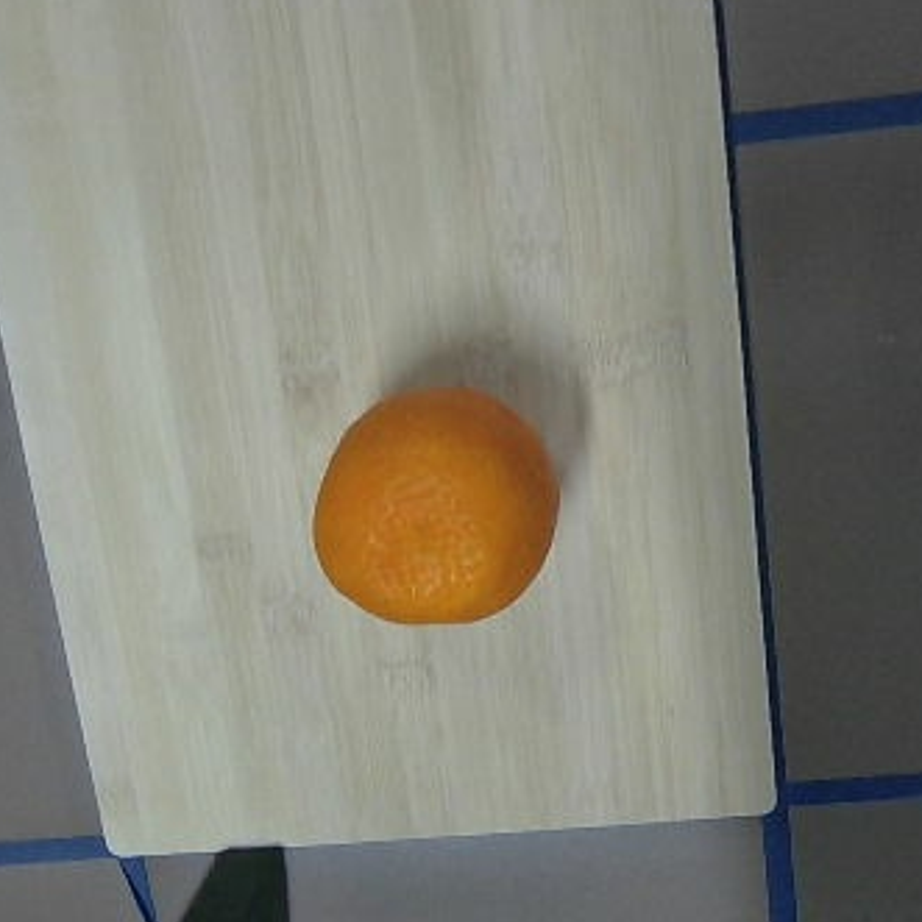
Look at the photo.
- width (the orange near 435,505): 6.9 cm.
